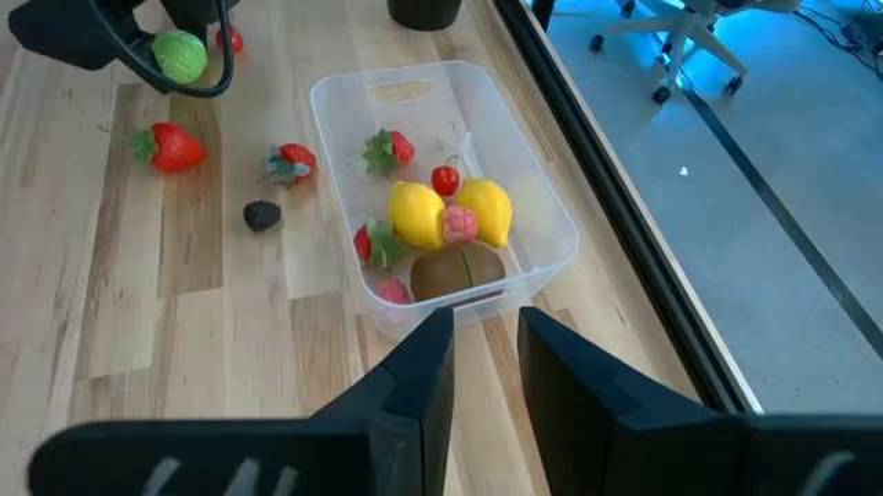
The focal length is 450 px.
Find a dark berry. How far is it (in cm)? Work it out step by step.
Position in the image: (262, 212)
Endpoints: (243, 216), (280, 216)
Size in pixels = 280 - 243 = 37 px
Real size: about 2.6 cm
Distance = focal length * real size / size in pixels = 450 * 2.6 / 37 = 31.6 cm
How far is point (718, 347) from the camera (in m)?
0.325
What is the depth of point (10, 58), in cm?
40.3
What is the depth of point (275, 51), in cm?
45.3
